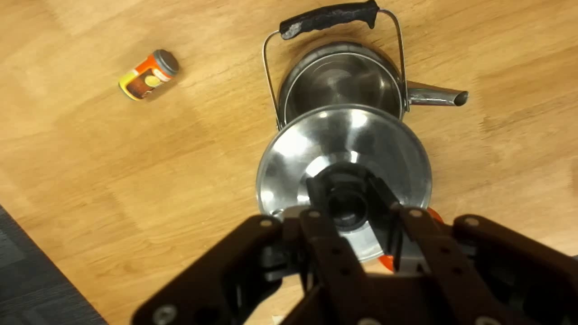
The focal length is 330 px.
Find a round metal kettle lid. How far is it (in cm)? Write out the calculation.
Pixel: (383, 140)
Edges: (260, 161), (425, 154)
Size in pixels = √((425 - 260)² + (161 - 154)²) = 165 px
Physical size ≈ 8.8 cm
Distance from the camera = focal length · physical size / size in pixels = 330 · 8.8 / 165 = 17.6 cm
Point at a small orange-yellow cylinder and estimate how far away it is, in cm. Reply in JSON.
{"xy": [149, 75], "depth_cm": 31.3}
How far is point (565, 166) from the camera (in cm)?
36.1
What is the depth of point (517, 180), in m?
0.37
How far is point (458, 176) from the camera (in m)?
0.37
